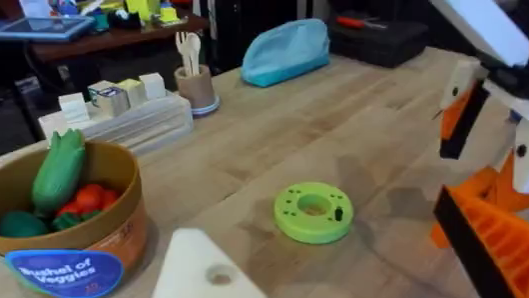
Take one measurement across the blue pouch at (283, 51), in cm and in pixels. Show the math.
True span: about 9.7 cm
Edges: (275, 28), (293, 76)
Span in the image = sqrt((293 - 275)^2 + (76 - 28)^2) = 51 px
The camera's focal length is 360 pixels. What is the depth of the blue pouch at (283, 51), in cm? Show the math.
Depth = focal length * true span / span in the image = 360 * 9.7 / 51 = 68.5 cm
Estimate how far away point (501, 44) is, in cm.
27.3
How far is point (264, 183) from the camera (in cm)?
47.6
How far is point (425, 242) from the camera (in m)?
0.39
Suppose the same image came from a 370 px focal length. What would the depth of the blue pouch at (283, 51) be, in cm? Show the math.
Depth = focal length * true span / span in the image = 370 * 9.7 / 51 = 70.4 cm
